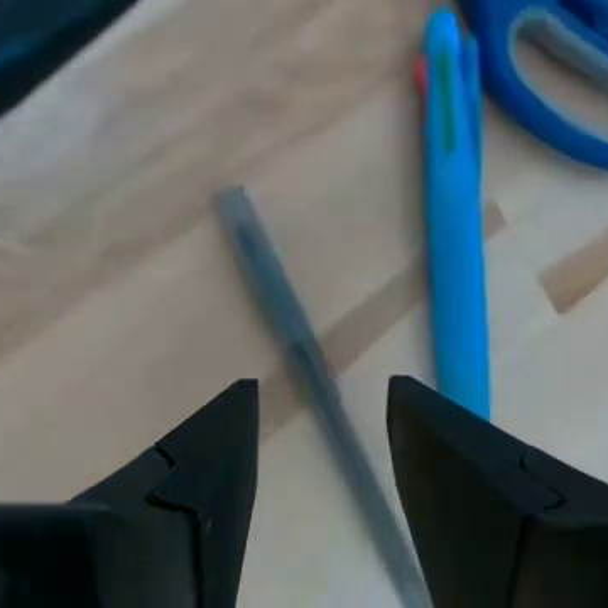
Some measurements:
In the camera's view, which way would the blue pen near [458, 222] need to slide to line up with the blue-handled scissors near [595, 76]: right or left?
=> right
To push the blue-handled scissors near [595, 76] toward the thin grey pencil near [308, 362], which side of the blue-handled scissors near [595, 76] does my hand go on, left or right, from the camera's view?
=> right
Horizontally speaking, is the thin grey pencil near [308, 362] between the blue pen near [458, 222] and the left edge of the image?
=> yes
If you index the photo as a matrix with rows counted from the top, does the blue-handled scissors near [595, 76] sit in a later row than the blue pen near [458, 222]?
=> no
